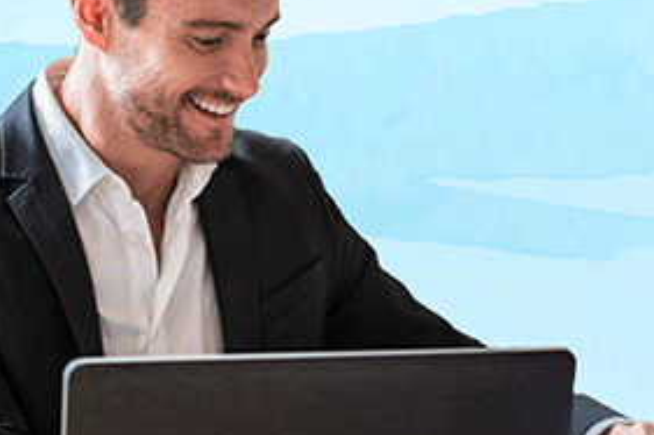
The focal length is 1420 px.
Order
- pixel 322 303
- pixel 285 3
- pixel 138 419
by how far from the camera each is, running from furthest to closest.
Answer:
1. pixel 285 3
2. pixel 322 303
3. pixel 138 419

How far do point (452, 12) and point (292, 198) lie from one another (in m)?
1.79

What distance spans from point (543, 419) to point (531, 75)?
101 inches

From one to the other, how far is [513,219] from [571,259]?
0.18 m

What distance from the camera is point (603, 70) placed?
3.55m

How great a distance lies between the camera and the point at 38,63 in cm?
354

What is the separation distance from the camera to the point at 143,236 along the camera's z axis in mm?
1694

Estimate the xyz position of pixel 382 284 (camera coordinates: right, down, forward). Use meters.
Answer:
(0.08, 0.09, 1.95)

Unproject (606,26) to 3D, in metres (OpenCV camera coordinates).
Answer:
(0.70, -0.48, 3.54)

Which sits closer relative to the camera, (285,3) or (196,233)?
(196,233)

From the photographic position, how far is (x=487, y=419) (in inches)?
41.3

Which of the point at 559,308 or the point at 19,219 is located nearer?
the point at 19,219

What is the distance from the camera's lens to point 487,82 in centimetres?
358

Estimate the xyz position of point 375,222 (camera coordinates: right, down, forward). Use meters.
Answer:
(0.13, 0.01, 3.68)

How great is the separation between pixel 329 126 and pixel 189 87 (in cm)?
202

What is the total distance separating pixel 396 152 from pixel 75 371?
2740 millimetres

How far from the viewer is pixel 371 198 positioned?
12.1ft

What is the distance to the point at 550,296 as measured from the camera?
360 centimetres

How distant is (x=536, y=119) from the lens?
354 cm

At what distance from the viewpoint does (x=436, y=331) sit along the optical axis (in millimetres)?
1877

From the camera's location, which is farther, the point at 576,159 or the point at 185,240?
the point at 576,159

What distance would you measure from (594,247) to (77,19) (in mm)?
2114

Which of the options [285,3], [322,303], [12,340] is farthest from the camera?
[285,3]
